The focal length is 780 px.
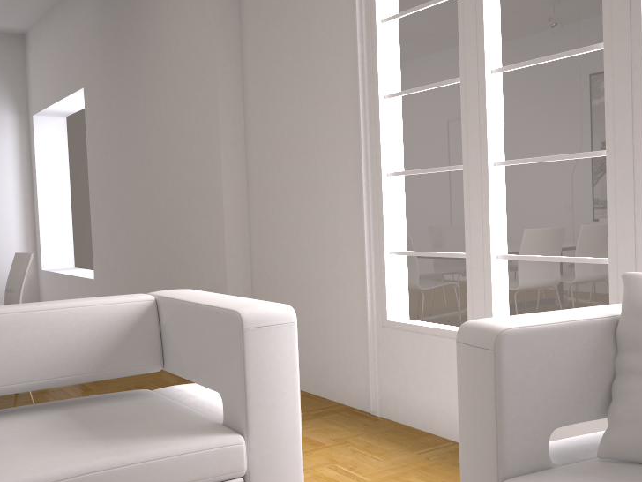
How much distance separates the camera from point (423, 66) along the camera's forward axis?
12.5 ft

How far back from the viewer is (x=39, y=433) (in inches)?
88.4

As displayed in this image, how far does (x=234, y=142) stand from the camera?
538cm

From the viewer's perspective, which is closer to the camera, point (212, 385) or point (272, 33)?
point (212, 385)

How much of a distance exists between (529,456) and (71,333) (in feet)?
4.95

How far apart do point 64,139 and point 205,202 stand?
5.32m

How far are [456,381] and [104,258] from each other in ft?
16.3

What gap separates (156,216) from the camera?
6463 mm

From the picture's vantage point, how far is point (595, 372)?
185cm

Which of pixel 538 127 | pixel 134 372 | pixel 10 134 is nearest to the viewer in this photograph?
pixel 134 372

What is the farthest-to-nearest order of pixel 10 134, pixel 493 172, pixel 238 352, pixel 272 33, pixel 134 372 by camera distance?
pixel 10 134 → pixel 272 33 → pixel 493 172 → pixel 134 372 → pixel 238 352

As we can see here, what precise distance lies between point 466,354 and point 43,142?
9.21 metres

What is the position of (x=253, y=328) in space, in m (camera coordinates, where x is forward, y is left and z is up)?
(2.19, 0.19, -0.24)

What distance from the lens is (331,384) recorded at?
4625 mm

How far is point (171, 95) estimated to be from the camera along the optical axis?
238 inches

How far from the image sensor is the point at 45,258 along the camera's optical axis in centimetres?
1012

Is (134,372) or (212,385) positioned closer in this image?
(212,385)

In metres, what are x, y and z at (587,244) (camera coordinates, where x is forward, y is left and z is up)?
(3.01, -1.05, -0.02)

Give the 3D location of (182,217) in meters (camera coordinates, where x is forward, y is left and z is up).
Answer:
(5.98, 1.04, 0.18)

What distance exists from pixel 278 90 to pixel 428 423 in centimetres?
231

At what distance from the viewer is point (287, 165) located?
194 inches

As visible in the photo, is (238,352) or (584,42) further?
(584,42)

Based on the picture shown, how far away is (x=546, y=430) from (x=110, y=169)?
20.5ft
